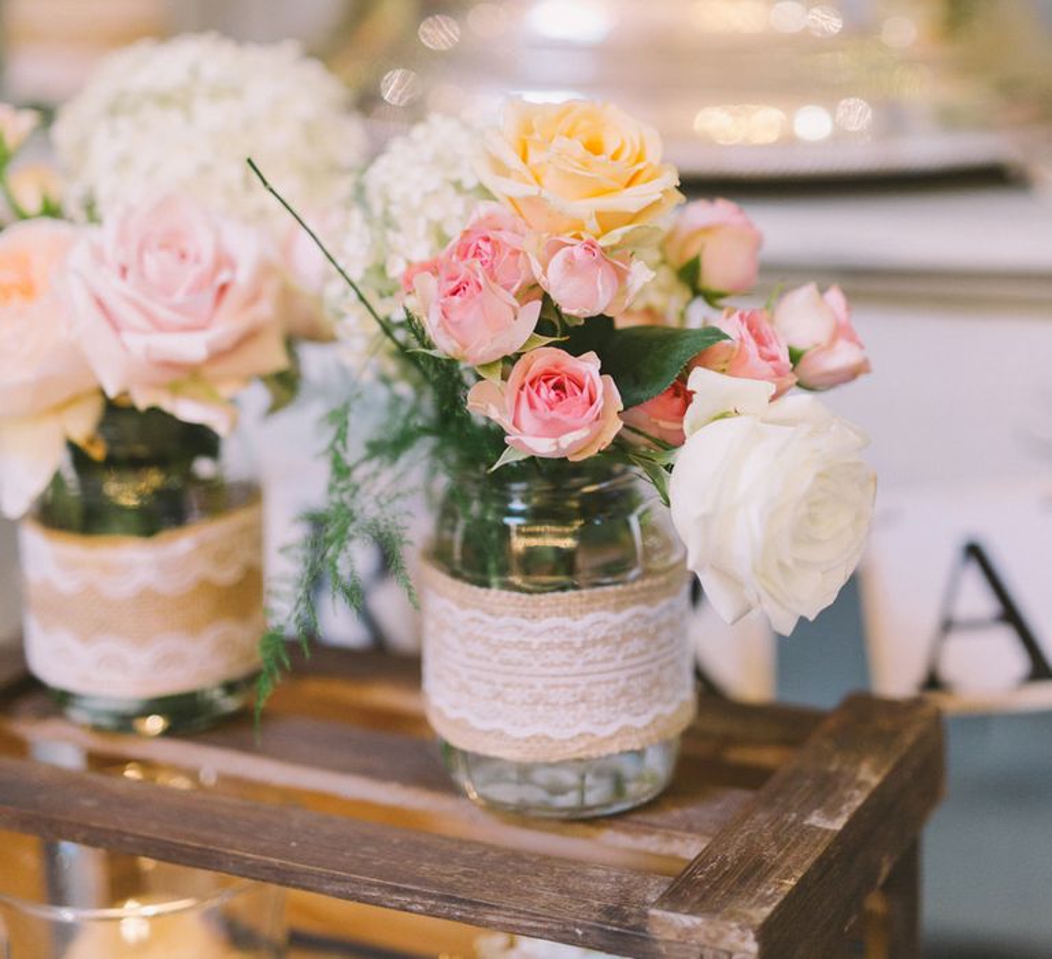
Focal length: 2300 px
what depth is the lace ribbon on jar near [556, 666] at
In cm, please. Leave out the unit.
71.6
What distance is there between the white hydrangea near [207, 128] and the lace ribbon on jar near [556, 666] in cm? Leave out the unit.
25.0
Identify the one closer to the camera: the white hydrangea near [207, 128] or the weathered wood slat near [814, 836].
weathered wood slat
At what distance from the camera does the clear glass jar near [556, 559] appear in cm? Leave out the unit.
72.3
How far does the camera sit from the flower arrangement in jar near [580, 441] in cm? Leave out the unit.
65.6
